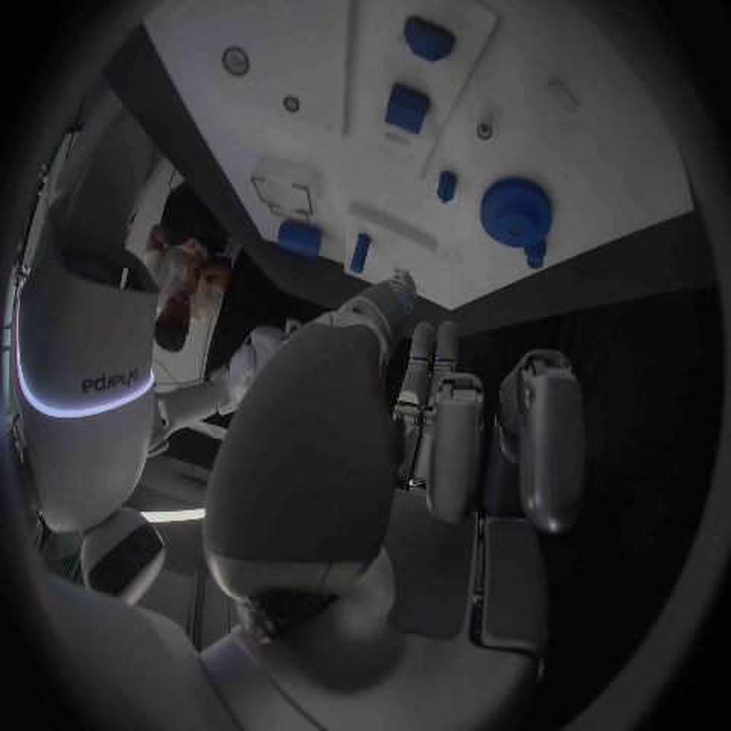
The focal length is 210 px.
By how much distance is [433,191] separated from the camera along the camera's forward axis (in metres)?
0.153

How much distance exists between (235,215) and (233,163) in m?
0.151

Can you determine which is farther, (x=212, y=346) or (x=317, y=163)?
(x=212, y=346)

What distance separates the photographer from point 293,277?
1.867ft

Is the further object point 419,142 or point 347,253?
point 347,253

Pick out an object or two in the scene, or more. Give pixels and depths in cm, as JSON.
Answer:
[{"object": "round blue disc", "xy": [515, 207], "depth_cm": 11.5}]

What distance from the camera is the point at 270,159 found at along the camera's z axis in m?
0.160

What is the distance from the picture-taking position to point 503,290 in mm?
252

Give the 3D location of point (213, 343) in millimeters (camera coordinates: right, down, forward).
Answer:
(-1102, -133, 1232)

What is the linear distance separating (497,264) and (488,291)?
0.224 feet

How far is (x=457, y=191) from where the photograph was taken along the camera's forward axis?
0.142m

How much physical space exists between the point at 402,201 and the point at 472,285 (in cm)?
15.5

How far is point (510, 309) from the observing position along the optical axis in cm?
29.3

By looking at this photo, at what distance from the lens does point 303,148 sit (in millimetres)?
145

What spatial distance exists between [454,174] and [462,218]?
46 millimetres

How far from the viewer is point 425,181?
14.7cm

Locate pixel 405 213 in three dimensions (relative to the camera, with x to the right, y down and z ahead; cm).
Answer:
(3.9, -12.8, 19.4)

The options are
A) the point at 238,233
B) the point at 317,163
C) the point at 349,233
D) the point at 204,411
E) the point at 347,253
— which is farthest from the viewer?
the point at 204,411
